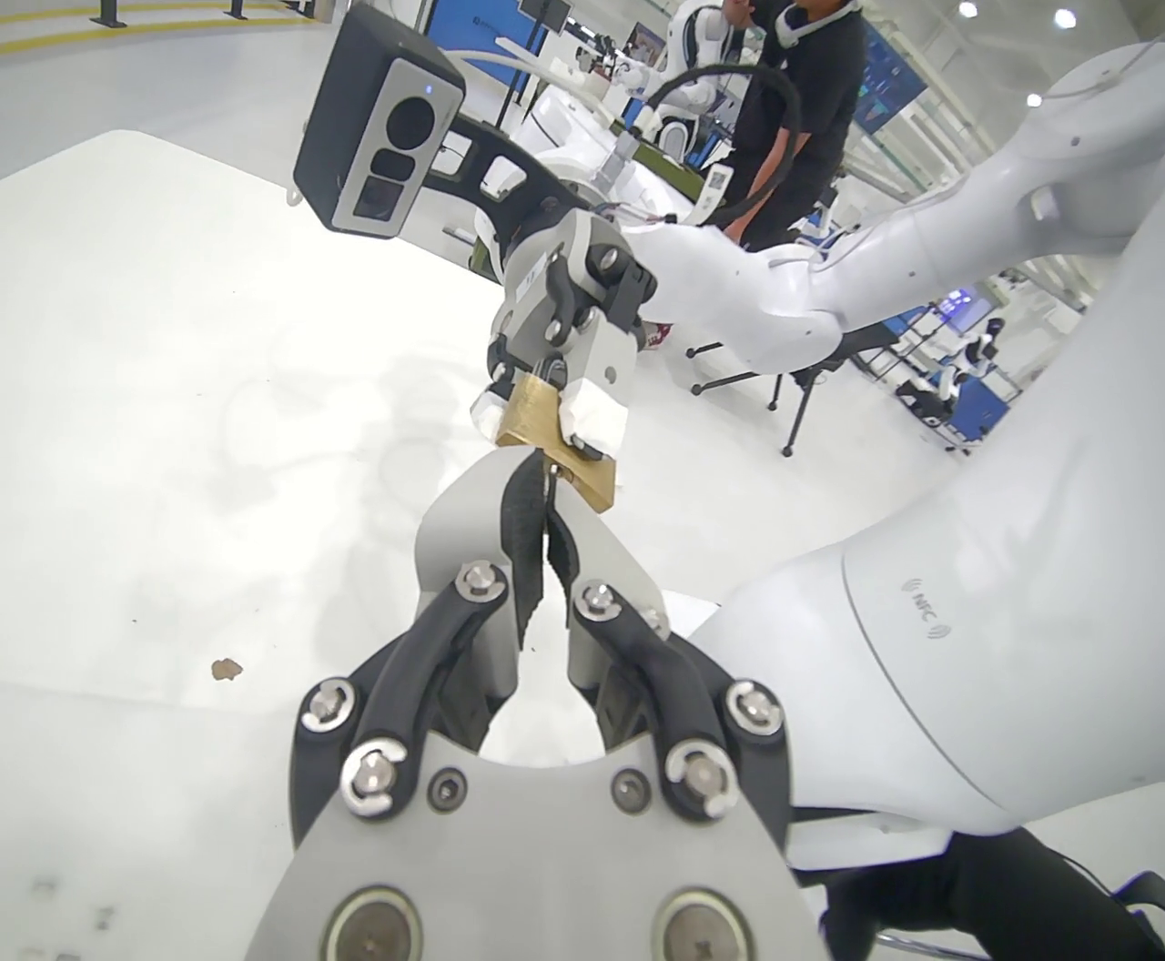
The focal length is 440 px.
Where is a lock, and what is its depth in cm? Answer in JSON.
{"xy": [546, 429], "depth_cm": 14.0}
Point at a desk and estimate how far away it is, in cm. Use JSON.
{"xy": [180, 362], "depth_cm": 31.6}
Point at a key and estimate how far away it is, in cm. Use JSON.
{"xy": [551, 487], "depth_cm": 12.5}
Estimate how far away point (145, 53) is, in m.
1.885
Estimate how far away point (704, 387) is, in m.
2.383
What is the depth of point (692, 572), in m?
1.475
